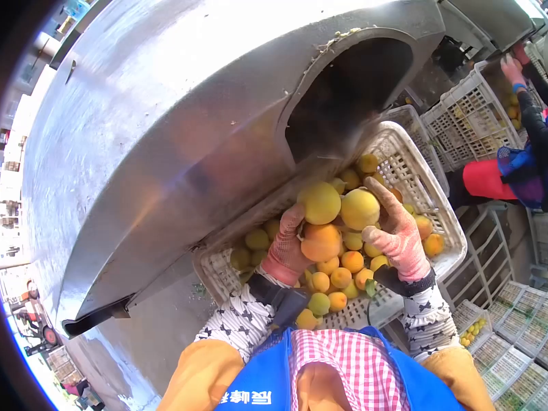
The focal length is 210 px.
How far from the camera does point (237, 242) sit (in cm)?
56.6

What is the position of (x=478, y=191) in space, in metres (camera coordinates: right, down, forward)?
(0.768, -0.058, 0.514)

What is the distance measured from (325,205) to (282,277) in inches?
5.18

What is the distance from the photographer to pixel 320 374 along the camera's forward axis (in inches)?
6.93

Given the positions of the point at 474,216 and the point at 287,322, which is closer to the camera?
the point at 287,322

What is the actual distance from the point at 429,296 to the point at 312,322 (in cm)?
30.1

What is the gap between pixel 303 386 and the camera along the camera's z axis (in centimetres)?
15.2

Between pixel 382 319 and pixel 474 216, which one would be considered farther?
pixel 474 216

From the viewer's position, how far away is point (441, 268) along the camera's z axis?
1.122 ft

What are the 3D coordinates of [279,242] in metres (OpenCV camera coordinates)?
(0.007, 0.054, 0.306)

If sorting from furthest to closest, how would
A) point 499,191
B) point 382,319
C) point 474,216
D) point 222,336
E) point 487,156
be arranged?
point 474,216 > point 487,156 > point 499,191 > point 382,319 > point 222,336

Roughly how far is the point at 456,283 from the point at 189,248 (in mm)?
1859

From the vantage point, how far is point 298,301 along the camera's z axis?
0.29 metres

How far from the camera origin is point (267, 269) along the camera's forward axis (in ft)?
1.04

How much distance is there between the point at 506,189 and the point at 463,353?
65.1cm

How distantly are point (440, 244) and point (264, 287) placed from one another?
42.5cm

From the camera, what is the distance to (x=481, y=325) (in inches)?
30.24

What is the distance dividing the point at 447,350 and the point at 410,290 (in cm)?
12.3

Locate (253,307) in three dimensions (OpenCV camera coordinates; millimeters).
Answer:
(-36, 158, 303)

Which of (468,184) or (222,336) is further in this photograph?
(468,184)

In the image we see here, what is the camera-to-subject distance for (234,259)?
53.6cm

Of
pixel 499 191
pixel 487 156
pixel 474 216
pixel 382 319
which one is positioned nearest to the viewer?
pixel 382 319

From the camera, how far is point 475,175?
0.53 m
